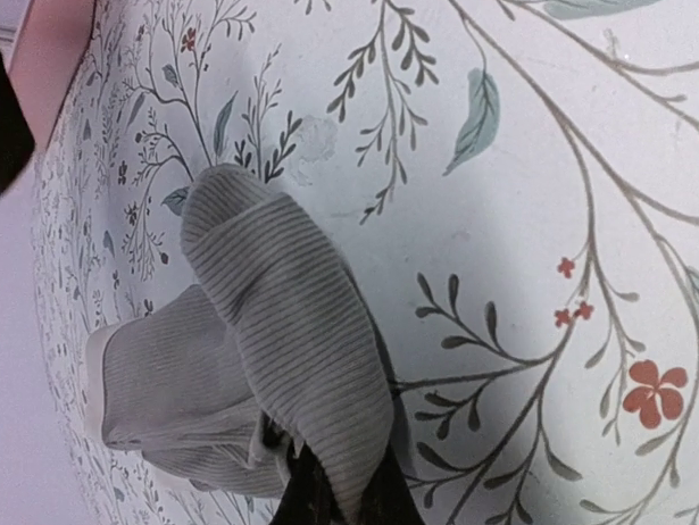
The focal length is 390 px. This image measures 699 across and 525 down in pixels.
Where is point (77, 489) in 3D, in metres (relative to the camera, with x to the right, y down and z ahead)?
(-0.390, 0.330, 0.398)

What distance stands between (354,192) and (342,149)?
0.014 m

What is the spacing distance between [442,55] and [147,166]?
0.168 m

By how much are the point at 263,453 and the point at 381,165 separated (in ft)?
0.280

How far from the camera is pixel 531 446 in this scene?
80mm

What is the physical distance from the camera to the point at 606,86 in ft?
0.221

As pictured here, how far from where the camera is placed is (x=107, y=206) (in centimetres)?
22.9

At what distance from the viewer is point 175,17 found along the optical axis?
180 millimetres

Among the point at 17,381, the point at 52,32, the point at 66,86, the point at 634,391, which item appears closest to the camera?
the point at 634,391

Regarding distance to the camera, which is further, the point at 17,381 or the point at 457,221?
the point at 17,381

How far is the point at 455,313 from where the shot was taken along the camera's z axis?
0.301 feet

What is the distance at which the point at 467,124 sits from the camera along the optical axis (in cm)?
8.8

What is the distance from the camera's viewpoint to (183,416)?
0.110m

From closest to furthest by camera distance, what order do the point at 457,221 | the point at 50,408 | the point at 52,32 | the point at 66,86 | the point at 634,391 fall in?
1. the point at 634,391
2. the point at 457,221
3. the point at 52,32
4. the point at 66,86
5. the point at 50,408

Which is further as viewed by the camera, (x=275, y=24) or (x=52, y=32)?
(x=52, y=32)

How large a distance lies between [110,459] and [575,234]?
14.55 inches

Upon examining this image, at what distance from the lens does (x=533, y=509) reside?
3.06 inches

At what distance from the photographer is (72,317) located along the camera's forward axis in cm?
30.4

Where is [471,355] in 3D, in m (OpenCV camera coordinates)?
(0.030, 0.023, 0.089)

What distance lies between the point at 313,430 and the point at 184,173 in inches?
5.32

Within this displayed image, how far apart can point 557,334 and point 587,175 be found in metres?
0.036

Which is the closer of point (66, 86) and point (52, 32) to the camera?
point (52, 32)

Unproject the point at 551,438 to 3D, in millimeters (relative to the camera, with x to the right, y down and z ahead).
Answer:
(48, 42, 77)
